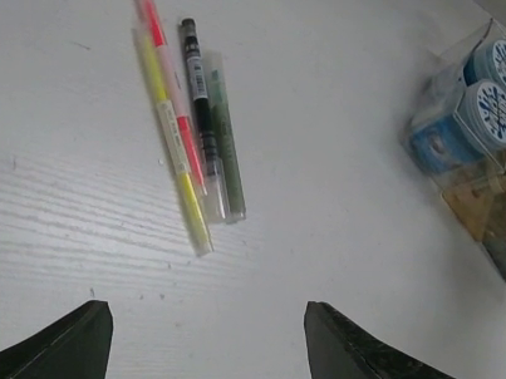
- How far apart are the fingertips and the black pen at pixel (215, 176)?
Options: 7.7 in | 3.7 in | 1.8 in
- 7.7 in
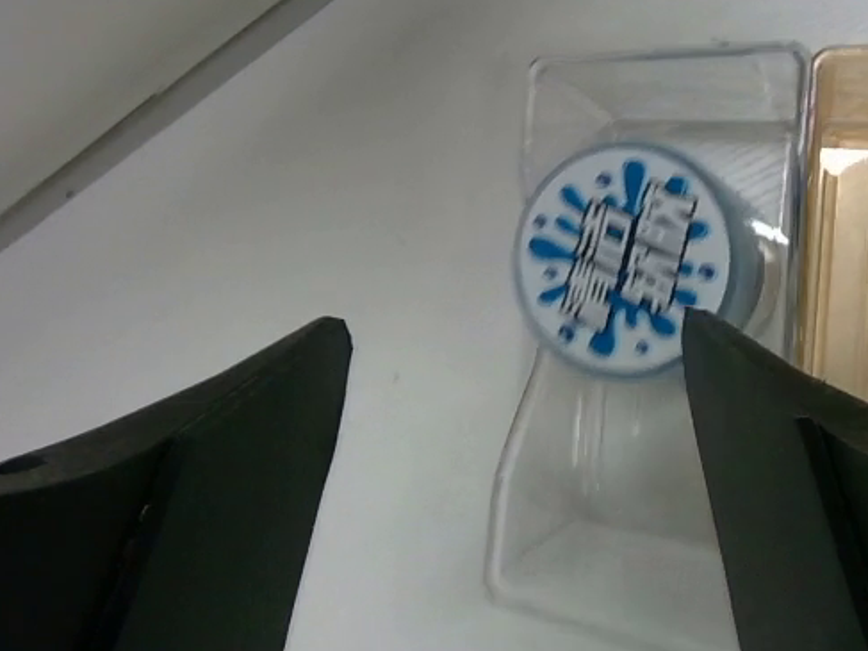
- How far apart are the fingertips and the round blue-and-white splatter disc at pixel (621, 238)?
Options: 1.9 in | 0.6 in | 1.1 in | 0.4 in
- 1.9 in
